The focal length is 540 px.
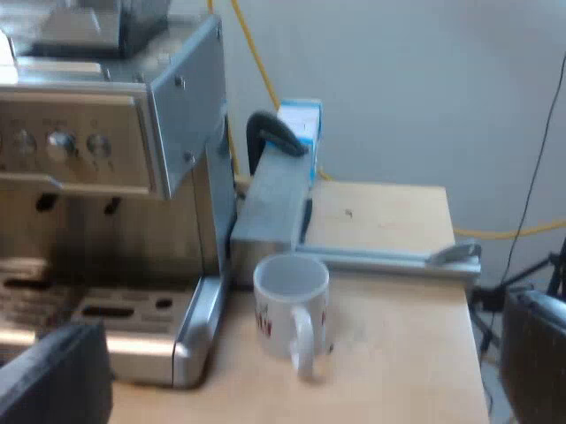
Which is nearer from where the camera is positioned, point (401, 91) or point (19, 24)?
point (19, 24)

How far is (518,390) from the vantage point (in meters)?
0.099

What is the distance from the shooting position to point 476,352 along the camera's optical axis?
2.014 feet

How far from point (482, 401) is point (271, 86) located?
1226 mm

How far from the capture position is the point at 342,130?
65.00 inches

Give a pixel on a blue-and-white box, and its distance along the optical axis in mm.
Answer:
(303,119), 992 mm

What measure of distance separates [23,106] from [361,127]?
1.295 meters

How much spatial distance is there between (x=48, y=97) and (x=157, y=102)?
8.4cm

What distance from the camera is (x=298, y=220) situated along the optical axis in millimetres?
746

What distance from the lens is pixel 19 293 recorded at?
0.610 m

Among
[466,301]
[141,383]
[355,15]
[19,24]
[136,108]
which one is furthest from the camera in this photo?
[355,15]

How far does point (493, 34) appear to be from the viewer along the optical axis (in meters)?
1.437

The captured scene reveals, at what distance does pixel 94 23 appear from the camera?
0.488 meters

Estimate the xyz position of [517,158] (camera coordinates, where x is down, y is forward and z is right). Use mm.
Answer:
(-186, 1602, 668)

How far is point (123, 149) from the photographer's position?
1.436ft

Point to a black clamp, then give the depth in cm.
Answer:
(274, 132), 87.5 cm

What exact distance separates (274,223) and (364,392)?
239 millimetres

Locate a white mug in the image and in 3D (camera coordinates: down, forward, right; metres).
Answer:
(287, 299), at (0.079, 0.546, -0.003)

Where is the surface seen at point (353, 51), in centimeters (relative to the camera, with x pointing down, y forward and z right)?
(-47.6, 151.6, 17.4)

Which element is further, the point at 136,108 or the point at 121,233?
the point at 121,233
